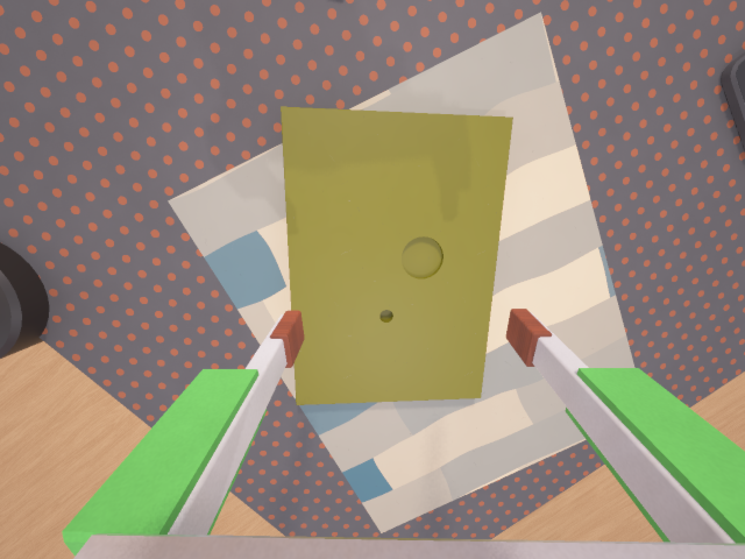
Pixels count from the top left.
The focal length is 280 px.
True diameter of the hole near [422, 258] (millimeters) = 31
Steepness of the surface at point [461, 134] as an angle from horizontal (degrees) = 0
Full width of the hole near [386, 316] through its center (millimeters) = 10
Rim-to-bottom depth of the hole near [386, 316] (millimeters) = 6
